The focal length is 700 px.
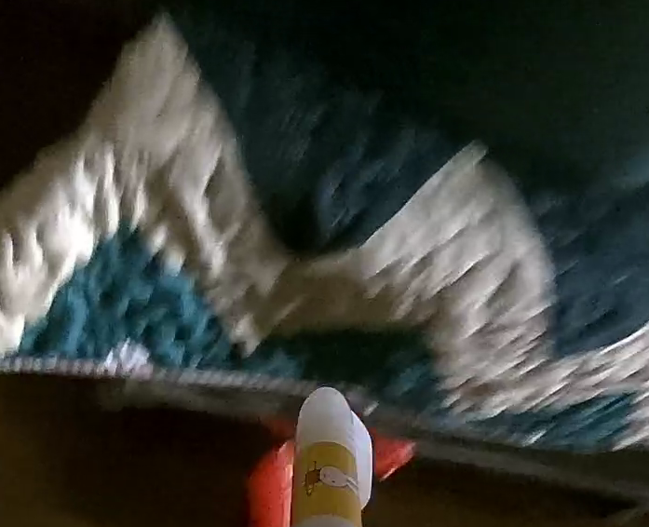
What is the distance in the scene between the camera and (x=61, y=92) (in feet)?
2.363

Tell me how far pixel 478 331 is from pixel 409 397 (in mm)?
96

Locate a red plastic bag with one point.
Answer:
(272, 494)

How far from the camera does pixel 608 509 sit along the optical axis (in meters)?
0.705

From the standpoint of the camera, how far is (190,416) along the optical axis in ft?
1.959

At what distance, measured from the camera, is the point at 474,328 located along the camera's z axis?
12.54 inches

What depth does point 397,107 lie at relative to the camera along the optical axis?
301 mm

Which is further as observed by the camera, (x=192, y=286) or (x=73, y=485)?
(x=73, y=485)

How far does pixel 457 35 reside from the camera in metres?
0.268

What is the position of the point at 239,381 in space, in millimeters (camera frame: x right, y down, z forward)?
(-51, 70, 418)

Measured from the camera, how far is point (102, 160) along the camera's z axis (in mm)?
258

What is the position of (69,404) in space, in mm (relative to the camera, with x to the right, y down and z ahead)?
(-218, 115, 564)

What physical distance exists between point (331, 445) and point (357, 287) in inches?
6.58

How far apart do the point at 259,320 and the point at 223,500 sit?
0.275 metres

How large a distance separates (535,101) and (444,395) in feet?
0.588

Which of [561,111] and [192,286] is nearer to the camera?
[561,111]

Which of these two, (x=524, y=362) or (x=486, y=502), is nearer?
(x=524, y=362)

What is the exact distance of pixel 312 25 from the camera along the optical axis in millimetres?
303
